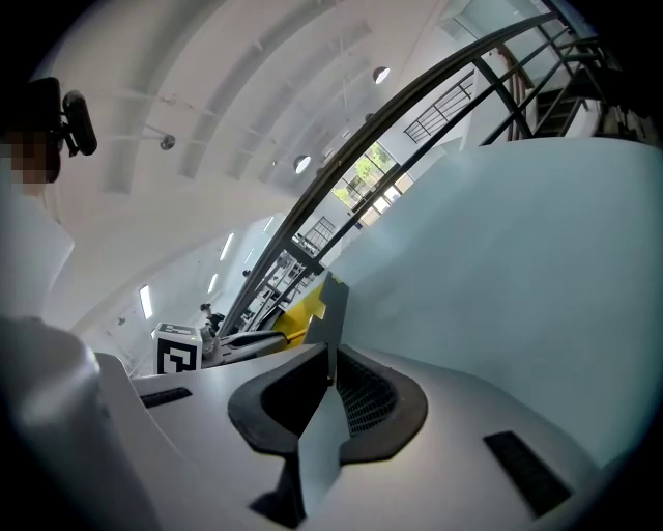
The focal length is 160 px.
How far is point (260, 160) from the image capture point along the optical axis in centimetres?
377.5

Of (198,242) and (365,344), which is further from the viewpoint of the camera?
(198,242)

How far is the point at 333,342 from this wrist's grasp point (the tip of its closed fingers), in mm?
128

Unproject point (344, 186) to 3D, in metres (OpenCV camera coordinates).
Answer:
(0.485, -3.381, 6.176)

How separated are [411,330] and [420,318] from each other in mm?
14

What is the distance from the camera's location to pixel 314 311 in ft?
1.205

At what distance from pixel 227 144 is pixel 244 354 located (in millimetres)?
4229

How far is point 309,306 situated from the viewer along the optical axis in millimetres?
370

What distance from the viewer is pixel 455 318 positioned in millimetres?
110

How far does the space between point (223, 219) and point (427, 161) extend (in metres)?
6.762

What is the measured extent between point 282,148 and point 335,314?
545.7cm

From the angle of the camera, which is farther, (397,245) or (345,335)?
(397,245)

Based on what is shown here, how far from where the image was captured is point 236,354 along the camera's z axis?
0.609 ft

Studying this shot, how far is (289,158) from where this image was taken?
14.938ft

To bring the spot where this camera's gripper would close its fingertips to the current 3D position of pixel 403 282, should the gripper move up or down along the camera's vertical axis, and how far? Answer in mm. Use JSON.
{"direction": "up", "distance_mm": 31}

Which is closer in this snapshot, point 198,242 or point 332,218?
point 198,242

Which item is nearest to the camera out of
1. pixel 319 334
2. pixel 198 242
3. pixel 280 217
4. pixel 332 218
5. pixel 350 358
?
pixel 350 358

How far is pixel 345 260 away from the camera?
0.487m

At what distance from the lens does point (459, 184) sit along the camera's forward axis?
217 millimetres

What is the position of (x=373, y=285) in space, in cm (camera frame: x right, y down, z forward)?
(6.8, 3.3, 25.9)

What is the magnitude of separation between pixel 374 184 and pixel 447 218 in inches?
273.31

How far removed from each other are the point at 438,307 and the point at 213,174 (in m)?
4.595

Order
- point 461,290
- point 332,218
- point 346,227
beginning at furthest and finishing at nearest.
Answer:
1. point 332,218
2. point 346,227
3. point 461,290

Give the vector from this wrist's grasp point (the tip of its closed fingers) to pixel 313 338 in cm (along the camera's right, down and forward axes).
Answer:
(-2.0, 4.6, 9.6)

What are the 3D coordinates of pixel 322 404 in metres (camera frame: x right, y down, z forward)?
(-0.013, 0.173, 0.157)

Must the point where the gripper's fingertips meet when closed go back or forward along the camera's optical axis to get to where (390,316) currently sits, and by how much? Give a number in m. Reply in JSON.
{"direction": "forward", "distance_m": 0.074}

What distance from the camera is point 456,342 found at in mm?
97
